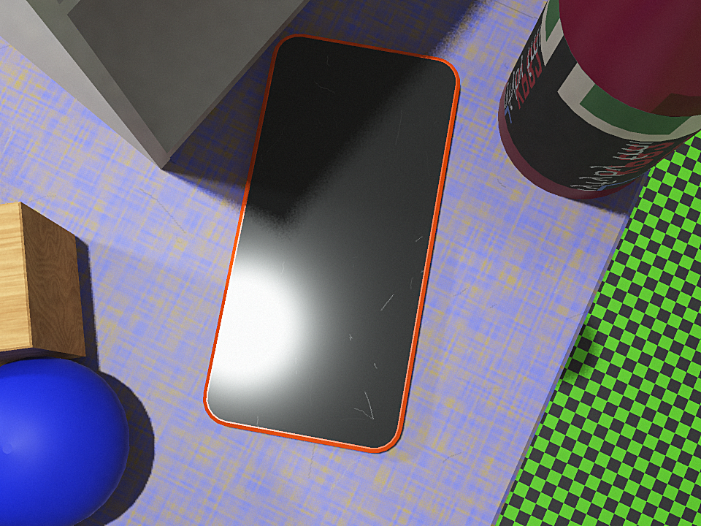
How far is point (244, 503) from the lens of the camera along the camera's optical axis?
34.1 cm

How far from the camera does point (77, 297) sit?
34.7cm

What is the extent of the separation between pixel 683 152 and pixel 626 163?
94.4 cm

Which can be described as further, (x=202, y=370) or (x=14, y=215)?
(x=202, y=370)

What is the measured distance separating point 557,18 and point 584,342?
924 mm

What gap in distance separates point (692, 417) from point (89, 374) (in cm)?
97.7

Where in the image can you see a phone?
(334,244)

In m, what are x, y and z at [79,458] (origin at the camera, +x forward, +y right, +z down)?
(0.291, -0.088, 0.063)

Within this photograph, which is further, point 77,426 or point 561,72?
point 77,426

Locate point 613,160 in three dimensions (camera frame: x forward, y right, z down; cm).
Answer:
(30.2, 8.9, -3.5)

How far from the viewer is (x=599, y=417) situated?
1124 mm

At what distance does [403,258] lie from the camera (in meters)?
0.347

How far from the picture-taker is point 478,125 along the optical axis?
364mm

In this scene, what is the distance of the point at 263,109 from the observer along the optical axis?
357mm

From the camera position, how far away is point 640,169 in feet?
1.042

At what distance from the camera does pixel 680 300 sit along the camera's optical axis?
3.764 ft

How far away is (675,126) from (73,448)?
21.2 cm
